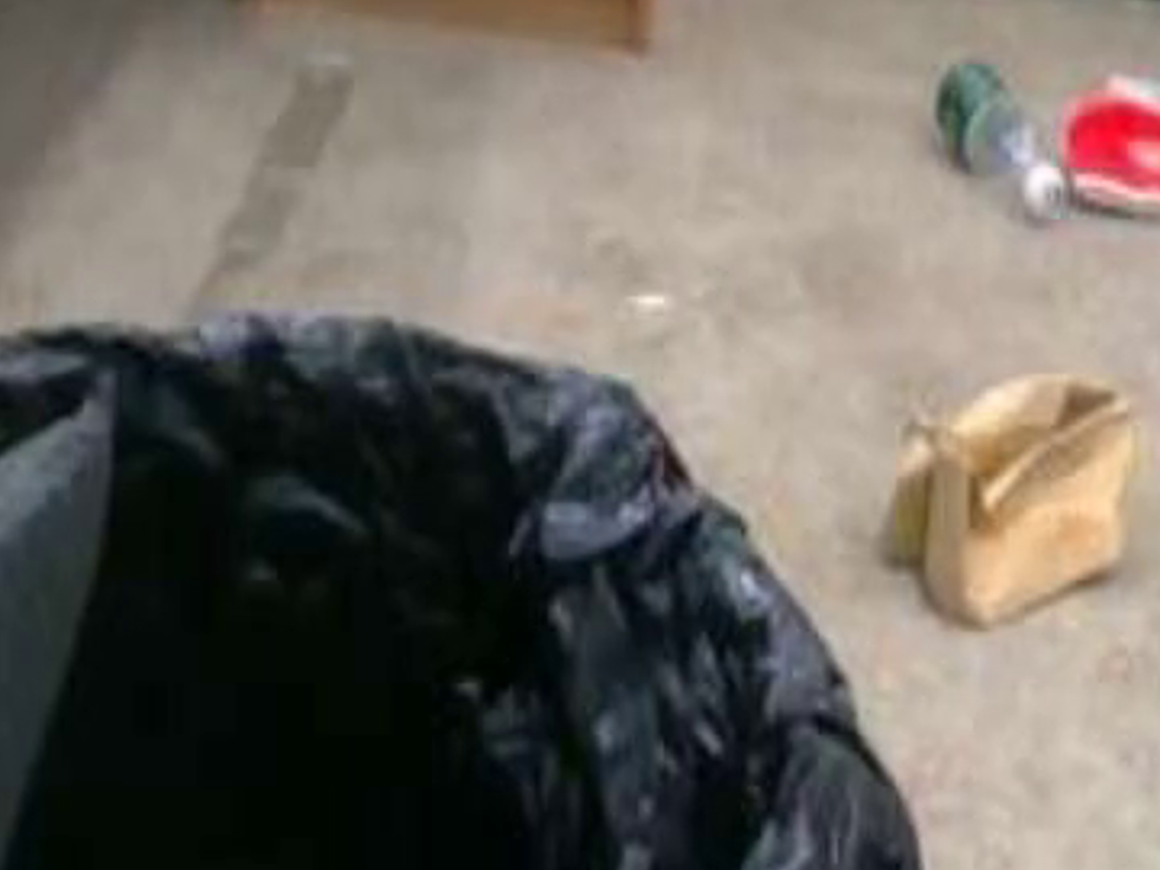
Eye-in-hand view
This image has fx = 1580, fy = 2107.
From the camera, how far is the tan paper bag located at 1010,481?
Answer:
90.4 centimetres
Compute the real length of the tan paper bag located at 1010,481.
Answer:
16.8 centimetres
